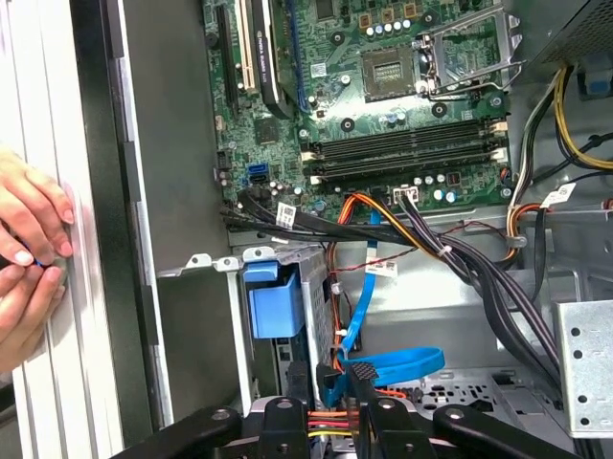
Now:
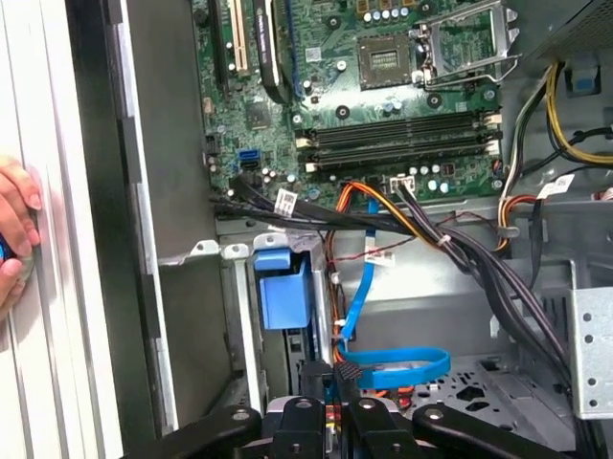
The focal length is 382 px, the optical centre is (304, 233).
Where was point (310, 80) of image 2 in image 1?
[316, 95]
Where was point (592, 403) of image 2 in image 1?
[583, 421]
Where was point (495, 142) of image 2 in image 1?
[501, 150]
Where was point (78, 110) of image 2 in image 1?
[85, 137]
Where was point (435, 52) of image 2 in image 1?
[438, 61]
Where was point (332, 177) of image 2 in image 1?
[337, 189]
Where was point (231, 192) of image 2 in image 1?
[240, 205]
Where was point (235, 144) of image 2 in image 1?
[245, 159]
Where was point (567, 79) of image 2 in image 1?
[580, 83]
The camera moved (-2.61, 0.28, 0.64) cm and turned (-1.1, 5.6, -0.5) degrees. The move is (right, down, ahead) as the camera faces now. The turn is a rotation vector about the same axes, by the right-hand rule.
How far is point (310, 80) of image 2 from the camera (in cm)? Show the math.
Same point in image 1: (316, 95)
Lens distortion: small
With the camera's turn undone = (316, 95) rotated by (1.1, -5.6, 0.5) degrees = (280, 86)
Shift in x = 280 - 310 = -30 px
Pixels from centre = 280 - 304 = -24 px
Depth = (focal length * move right - pixels from centre * move ahead) / shift = (382 * (-2.61) - (-24) * 0.64) / (-30) = (-997.02 - (-15.36)) / (-30) = -981.66 / (-30) = 32.7 cm
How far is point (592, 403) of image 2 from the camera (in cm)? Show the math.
Same point in image 1: (583, 421)
Lens distortion: small
With the camera's turn undone = (583, 421) rotated by (1.1, -5.6, 0.5) degrees = (526, 403)
Shift in x = 526 - 592 = -66 px
Pixels from centre = 526 - 304 = 222 px
Depth = (focal length * move right - pixels from centre * move ahead) / shift = (382 * (-2.61) - 222 * 0.64) / (-66) = (-997.02 - 142.08) / (-66) = -1139.1 / (-66) = 17.3 cm
